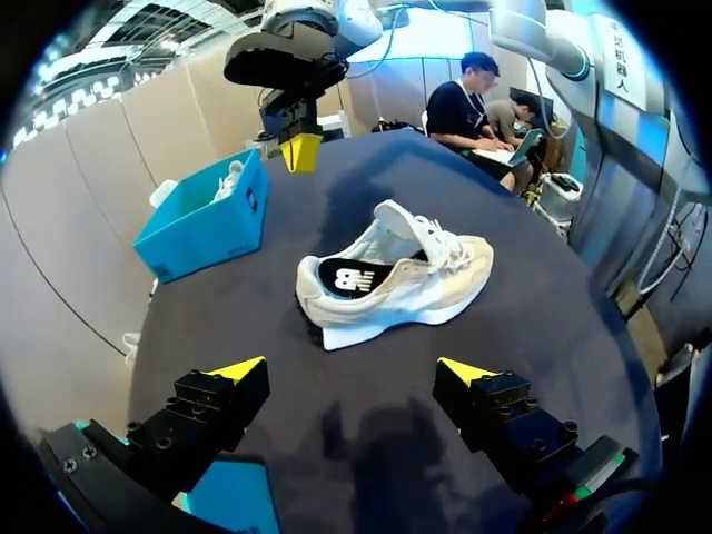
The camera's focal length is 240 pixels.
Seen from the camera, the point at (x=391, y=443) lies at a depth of 0.211 m.
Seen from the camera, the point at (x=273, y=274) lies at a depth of 0.418 m.
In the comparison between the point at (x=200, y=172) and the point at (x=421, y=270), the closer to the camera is the point at (x=421, y=270).
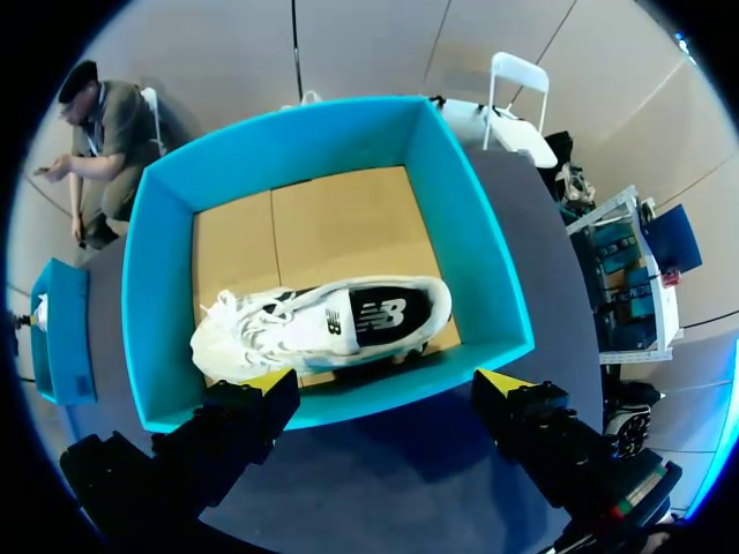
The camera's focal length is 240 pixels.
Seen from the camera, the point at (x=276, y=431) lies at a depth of 0.079 m.
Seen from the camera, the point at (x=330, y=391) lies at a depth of 0.216 m.
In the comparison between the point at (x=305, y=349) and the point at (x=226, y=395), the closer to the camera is the point at (x=226, y=395).
